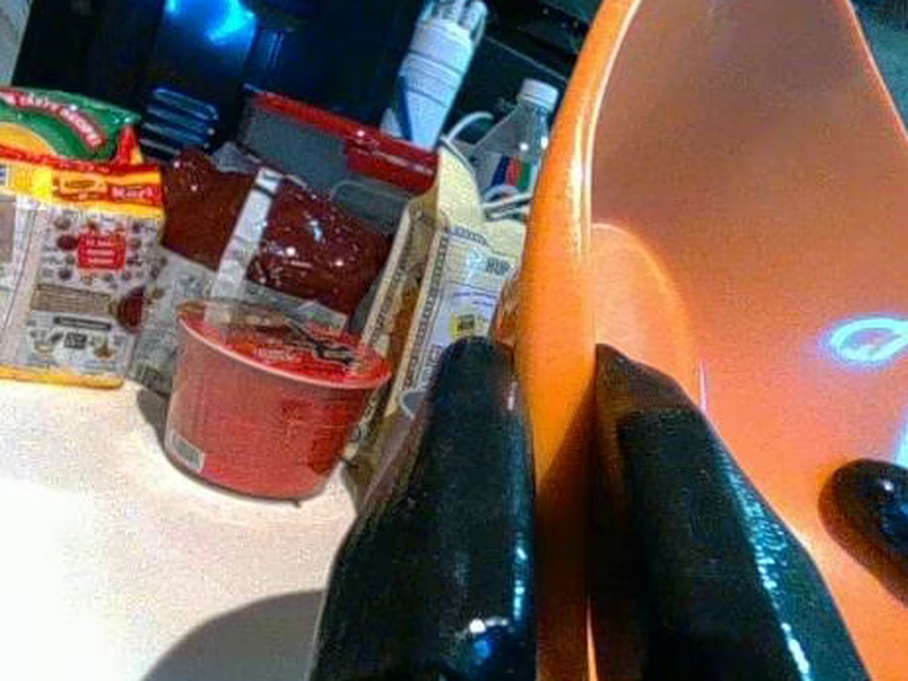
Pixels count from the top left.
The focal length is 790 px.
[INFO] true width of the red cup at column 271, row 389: 10.4 cm
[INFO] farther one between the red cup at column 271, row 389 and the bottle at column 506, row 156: the bottle
